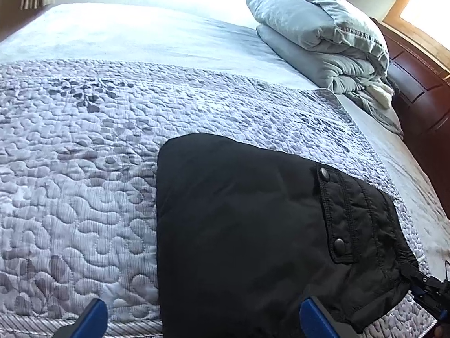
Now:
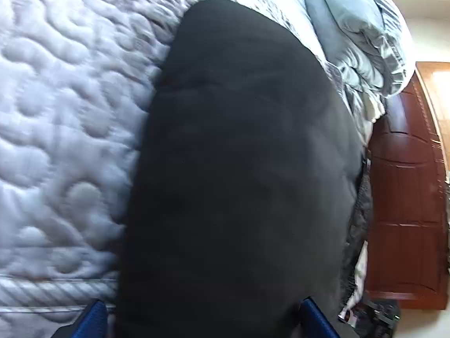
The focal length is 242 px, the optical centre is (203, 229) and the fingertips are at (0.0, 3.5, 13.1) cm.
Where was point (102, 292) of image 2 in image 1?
[160, 324]
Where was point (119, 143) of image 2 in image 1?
[149, 252]
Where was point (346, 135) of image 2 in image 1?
[274, 173]
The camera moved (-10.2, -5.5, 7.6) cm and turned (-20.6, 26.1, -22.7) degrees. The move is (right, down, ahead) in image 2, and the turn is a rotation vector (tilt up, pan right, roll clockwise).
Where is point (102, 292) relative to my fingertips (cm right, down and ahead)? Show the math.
In image 1: (160, 324)
Lens distortion: significant, but it mostly cancels in the depth
Without the rotation = (160, 324) rotated by (20.6, -26.1, 22.7) degrees = (11, 192)
Shift in y = 192 - 292 = -100 px
Pixels from centre = 192 - 229 = -37 px
Depth = (focal length * move down - pixels from centre * move ahead) / shift = (242 * (-5.5) - (-37) * 7.6) / (-100) = (-1331 - (-281.2)) / (-100) = -1049.8 / (-100) = 10.5 cm
Right of the camera ≈ -4.8 cm
Down from the camera ≈ 3.0 cm
From the fingertips = (right, down, depth) - fingertips = (-4.8, 3.0, 10.5) - (0.0, 3.5, 13.1) = (-4.8, -0.5, -2.6) cm
Would the fingertips close on that exact spot? maybe
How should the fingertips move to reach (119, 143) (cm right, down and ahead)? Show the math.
In image 1: (149, 252)
Lens distortion: significant, but it mostly cancels in the depth
Without the rotation = (149, 252) rotated by (20.6, -26.1, 22.7) degrees = (18, 101)
Shift in x = 18 - 119 = -101 px
Pixels from centre = 18 - 203 = -185 px
Depth = (focal length * move right - pixels from centre * move ahead) / shift = (242 * (-10.2) - (-185) * 7.6) / (-101) = (-2468.4 - (-1406)) / (-101) = -1062.4 / (-101) = 10.5 cm
Right of the camera ≈ -4.0 cm
Down from the camera ≈ -4.1 cm
From the fingertips = (right, down, depth) - fingertips = (-4.0, -4.1, 10.5) - (0.0, 3.5, 13.1) = (-4.0, -7.6, -2.6) cm
Would the fingertips close on that exact spot? no
